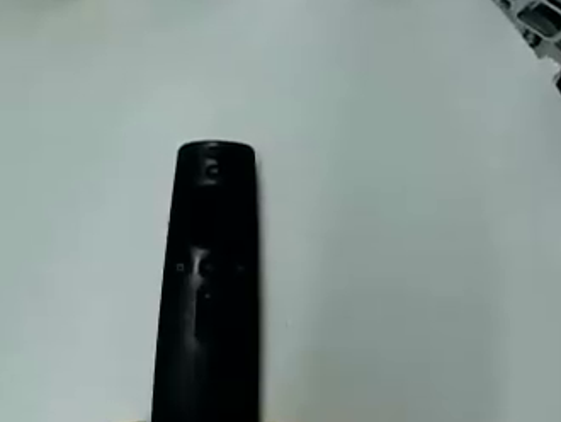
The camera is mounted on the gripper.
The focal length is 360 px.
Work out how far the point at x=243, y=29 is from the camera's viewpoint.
About 26 centimetres.
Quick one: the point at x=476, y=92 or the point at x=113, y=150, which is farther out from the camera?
The point at x=476, y=92.
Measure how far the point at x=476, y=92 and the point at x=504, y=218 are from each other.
About 13 centimetres.
